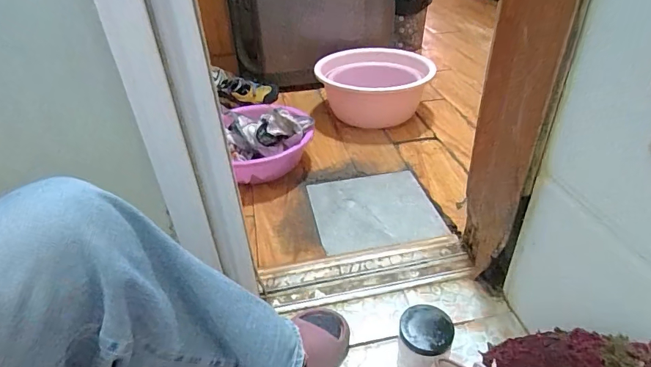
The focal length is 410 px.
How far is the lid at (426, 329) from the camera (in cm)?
63.9
